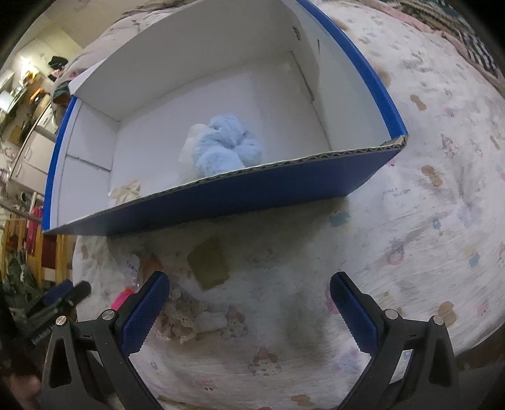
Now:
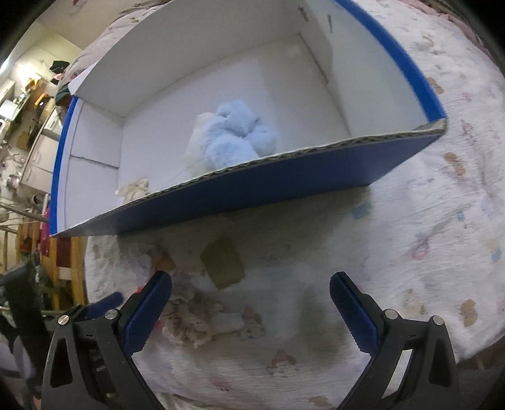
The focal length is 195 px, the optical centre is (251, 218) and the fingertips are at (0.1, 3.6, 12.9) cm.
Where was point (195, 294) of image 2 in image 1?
[181, 293]
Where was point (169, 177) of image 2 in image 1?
[160, 182]
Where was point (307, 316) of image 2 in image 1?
[287, 316]
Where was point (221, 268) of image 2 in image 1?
[211, 270]
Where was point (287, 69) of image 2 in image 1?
[277, 85]
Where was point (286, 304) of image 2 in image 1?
[268, 305]
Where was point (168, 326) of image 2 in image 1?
[156, 323]
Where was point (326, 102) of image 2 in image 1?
[311, 118]
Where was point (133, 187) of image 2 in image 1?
[125, 190]
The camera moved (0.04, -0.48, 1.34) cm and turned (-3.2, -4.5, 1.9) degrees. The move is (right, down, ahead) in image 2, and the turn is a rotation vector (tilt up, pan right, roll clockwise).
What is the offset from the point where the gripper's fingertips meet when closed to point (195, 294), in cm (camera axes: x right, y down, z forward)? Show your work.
Match in image 1: (181, 293)
Lens distortion: too large to triangulate
Depth: about 15.6 cm
Right of the camera: about -4.8 cm
Down from the camera: about 6.6 cm
From the fingertips = (right, down, depth) - fingertips = (-4.8, 6.6, 15.6) - (0.1, 3.6, 12.9) = (-4.9, 3.0, 2.7) cm
Would closing now pinch that exact spot? no
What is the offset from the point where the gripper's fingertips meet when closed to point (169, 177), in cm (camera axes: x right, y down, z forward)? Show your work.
Match in image 1: (160, 182)
Lens distortion: small
With the camera's turn undone = (160, 182) rotated by (3.2, 4.5, -1.9) degrees = (176, 175)
Parallax in x = 176 - 169 = 7 px, too small to triangulate
Depth: about 21.1 cm
Right of the camera: about -9.6 cm
Down from the camera: about -4.9 cm
From the fingertips = (right, down, depth) - fingertips = (-9.6, -4.9, 21.1) - (0.1, 3.6, 12.9) = (-9.7, -8.5, 8.2) cm
Would closing now pinch that exact spot? no
